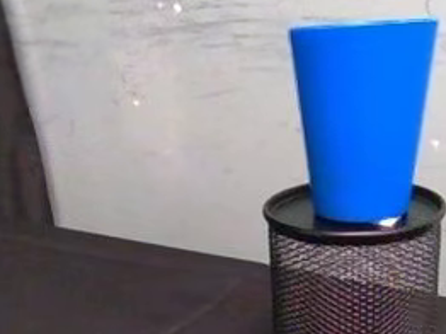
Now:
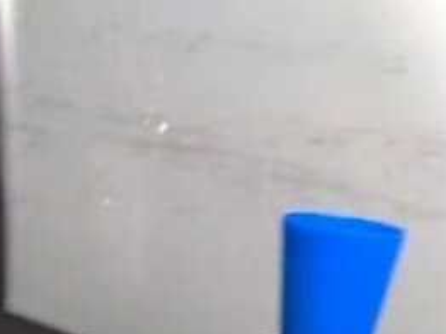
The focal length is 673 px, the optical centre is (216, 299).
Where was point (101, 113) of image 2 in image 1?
[112, 7]
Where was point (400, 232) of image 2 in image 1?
[432, 23]
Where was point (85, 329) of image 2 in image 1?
[139, 240]
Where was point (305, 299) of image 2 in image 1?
[328, 121]
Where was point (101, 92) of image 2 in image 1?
out of view
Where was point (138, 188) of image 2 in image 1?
[164, 80]
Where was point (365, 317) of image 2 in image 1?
[402, 131]
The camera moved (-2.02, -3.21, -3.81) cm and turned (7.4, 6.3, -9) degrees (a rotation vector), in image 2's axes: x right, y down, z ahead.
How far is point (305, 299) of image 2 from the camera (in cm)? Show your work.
Match in image 1: (328, 121)
Lens distortion: small
Corrected for the turn = (328, 121) rotated by (-7.4, -6.3, 9) degrees = (270, 226)
Parallax in y = 226 - 299 = -73 px
Pixels from centre = 226 - 299 = -73 px
Depth = (focal length · move down - pixels from centre · move ahead) / parallax = (673 · (-3.21) - (-73) · (-3.81)) / (-73) = (-2160.33 - 278.13) / (-73) = -2438.46 / (-73) = 33.4 cm
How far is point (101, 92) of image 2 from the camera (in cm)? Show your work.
Match in image 1: out of view, so can't triangulate
Depth ≈ 92.5 cm
